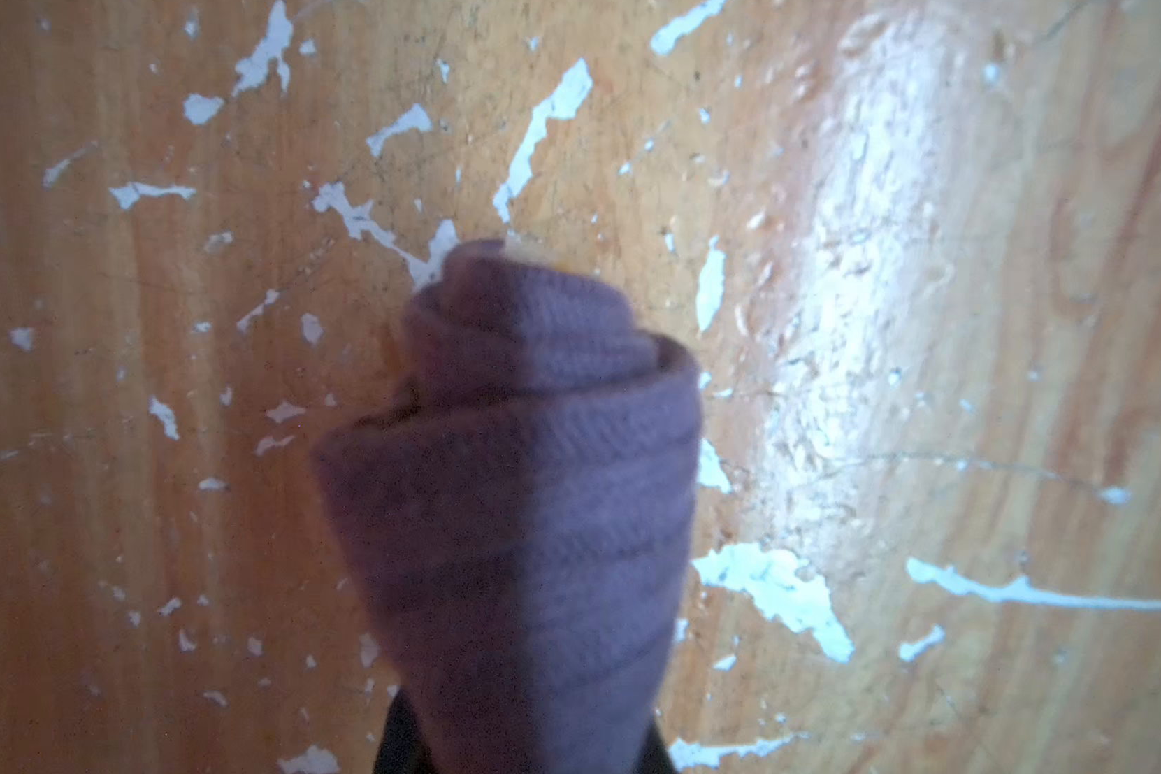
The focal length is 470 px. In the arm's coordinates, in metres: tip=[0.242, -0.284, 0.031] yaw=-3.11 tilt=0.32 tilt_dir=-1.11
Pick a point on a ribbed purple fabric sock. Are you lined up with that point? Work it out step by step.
Ribbed purple fabric sock: at (518, 617)
Going straight down, the gripper lands at: (539, 571)
Error right in the picture ~ 0.003 m
Error up in the picture ~ 0.026 m (as if seen from straight overhead; perspective puts the point's pixel below the landing spot)
Picture right, in the arm's axes = (cos(yaw), sin(yaw)) = (cos(-3.11), sin(-3.11)) = (-1.000, -0.032)
Picture up, in the arm's axes = (-sin(yaw), cos(yaw)) = (0.032, -1.000)
Move = error right * picture right + error up * picture up = 0.003 * (-1.000, -0.032) + 0.026 * (0.032, -1.000) = (-0.002, -0.026) m
New position = tip + move = (0.242, -0.284) + (-0.002, -0.026) = (0.240, -0.310) m
Length of the move = sqrt((-0.002)**2 + (-0.026)**2) = 0.026 m
Lined up (within 0.02 m)? 0.026 >= 0.02, so no
